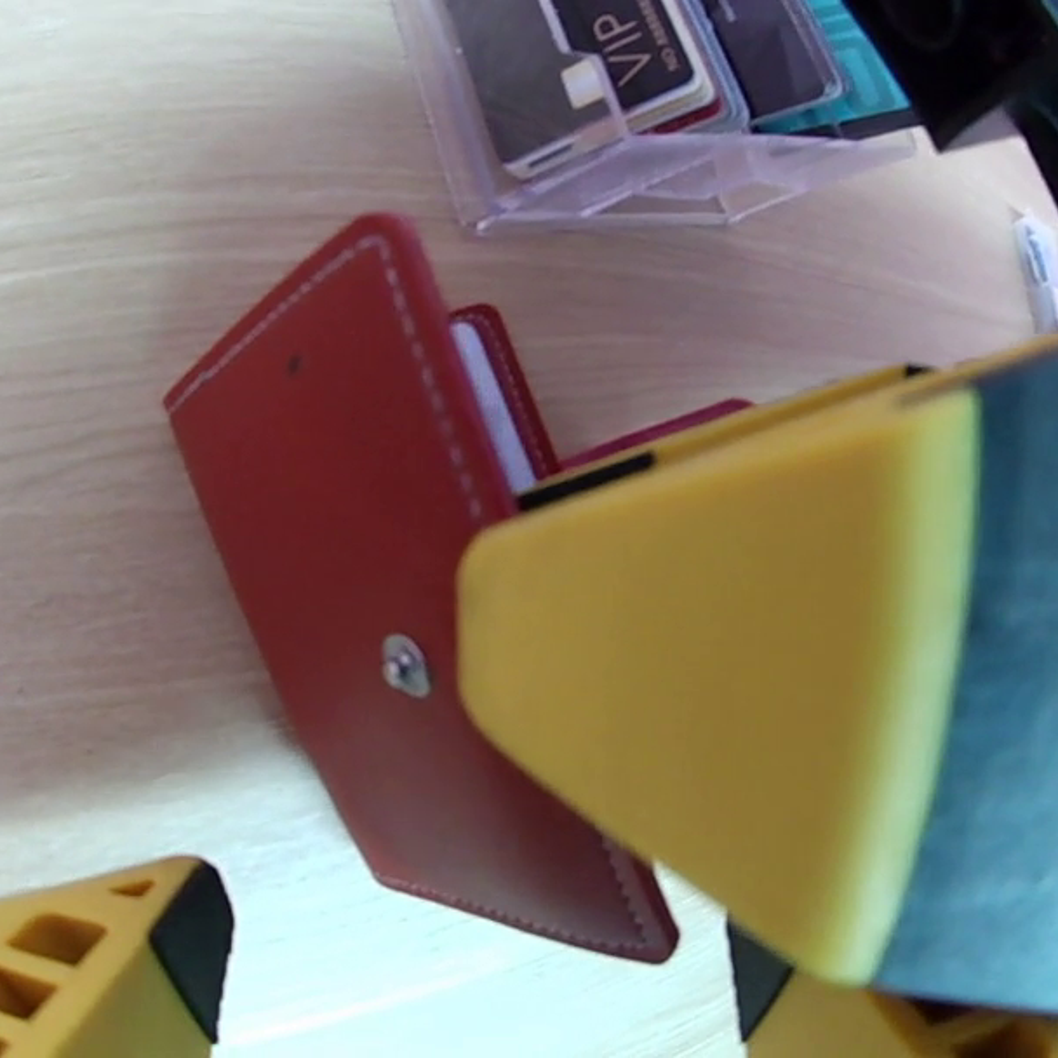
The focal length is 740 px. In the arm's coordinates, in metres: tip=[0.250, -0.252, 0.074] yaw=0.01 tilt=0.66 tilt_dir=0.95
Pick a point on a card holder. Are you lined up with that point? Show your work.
Card holder: pixel (341, 575)
Spot straight below the gripper: (403, 828)
Error right in the picture: about -0.014 m
Error up in the picture: about 0.044 m
Picture right, in the arm's axes = (cos(yaw), sin(yaw)) = (cos(0.01), sin(0.01)) = (1.000, 0.010)
Picture up, in the arm's axes = (-sin(yaw), cos(yaw)) = (-0.010, 1.000)
Move = error right * picture right + error up * picture up = -0.014 * (1.000, 0.010) + 0.044 * (-0.010, 1.000) = (-0.014, 0.044) m
Target = tip + move = (0.250, -0.252) + (-0.014, 0.044) = (0.236, -0.208) m
Length of the move = sqrt((-0.014)^2 + 0.044^2) = 0.046 m
Lined up (within 0.02 m)? 0.046 >= 0.02, so no
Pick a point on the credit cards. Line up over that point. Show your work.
Credit cards: pixel (602, 70)
Spot straight below the gripper: (403, 828)
Error right in the picture: about 0.038 m
Error up in the picture: about 0.152 m
Picture right, in the arm's axes = (cos(yaw), sin(yaw)) = (cos(0.01), sin(0.01)) = (1.000, 0.010)
Picture up, in the arm's axes = (-sin(yaw), cos(yaw)) = (-0.010, 1.000)
Move = error right * picture right + error up * picture up = 0.038 * (1.000, 0.010) + 0.152 * (-0.010, 1.000) = (0.036, 0.152) m
Target = tip + move = (0.250, -0.252) + (0.036, 0.152) = (0.286, -0.100) m
Length of the move = sqrt(0.036^2 + 0.152^2) = 0.156 m
Lined up before moving (within 0.02 m)? 0.156 >= 0.02, so no
